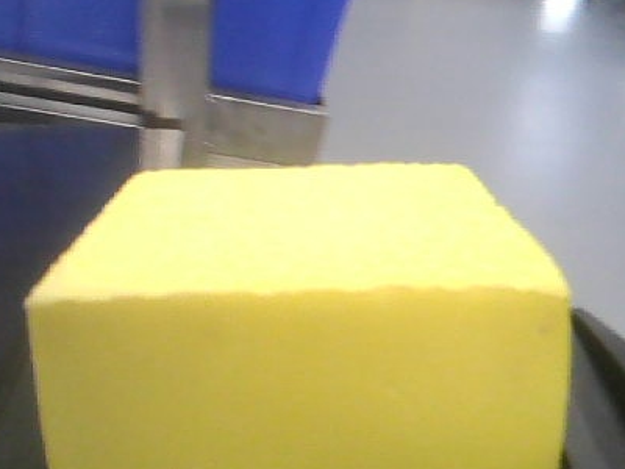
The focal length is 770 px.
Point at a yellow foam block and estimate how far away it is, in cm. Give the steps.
Location: (310, 360)
Edges: (35, 359), (567, 359)
Size in the image = 567 - 35 = 532 px
Actual size ≈ 5.3 cm
Depth = focal length · actual size / size in the image = 770 · 5.3 / 532 = 7.7 cm
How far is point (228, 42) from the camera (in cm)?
78.6
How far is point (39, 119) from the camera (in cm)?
73.6
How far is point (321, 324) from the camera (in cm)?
7.4
